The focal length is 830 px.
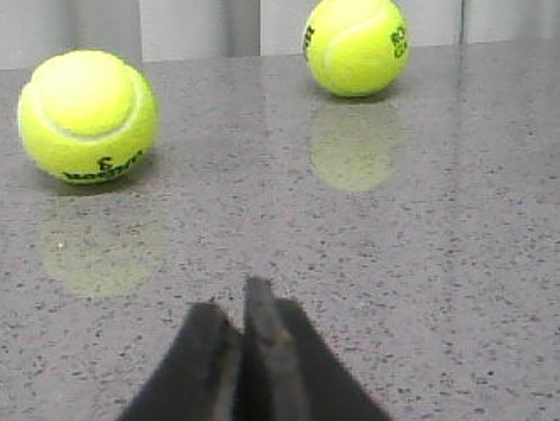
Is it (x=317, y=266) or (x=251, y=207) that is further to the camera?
(x=251, y=207)

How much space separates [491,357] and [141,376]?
0.369 ft

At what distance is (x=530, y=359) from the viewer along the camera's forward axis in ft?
0.886

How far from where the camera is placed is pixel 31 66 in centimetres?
63.6

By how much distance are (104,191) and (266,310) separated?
1.018 ft

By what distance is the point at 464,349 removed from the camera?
27.6 cm

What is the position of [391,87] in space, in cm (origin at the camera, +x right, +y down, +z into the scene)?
(7.3, -8.1, 54.4)

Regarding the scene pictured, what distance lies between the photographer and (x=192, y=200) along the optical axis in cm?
39.4

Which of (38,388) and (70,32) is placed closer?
(38,388)

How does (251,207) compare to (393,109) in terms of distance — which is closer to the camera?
(251,207)

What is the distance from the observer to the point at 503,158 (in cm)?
42.0

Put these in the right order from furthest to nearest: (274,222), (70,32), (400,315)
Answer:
(70,32) → (274,222) → (400,315)

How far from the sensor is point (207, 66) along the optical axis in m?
0.618

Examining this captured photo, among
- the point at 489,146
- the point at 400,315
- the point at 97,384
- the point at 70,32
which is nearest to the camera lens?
the point at 97,384

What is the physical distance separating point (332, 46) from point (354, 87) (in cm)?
3.1

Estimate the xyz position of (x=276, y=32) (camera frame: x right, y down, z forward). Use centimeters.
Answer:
(-0.3, -13.7, 63.4)

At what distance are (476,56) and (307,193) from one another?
260 millimetres

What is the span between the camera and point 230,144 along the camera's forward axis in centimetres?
46.0

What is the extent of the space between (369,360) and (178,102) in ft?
1.006

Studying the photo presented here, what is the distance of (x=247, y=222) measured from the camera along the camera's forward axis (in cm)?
37.0

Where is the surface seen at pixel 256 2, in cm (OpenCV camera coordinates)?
(-1.8, -15.9, 62.8)

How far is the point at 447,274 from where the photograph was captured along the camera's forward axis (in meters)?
0.319
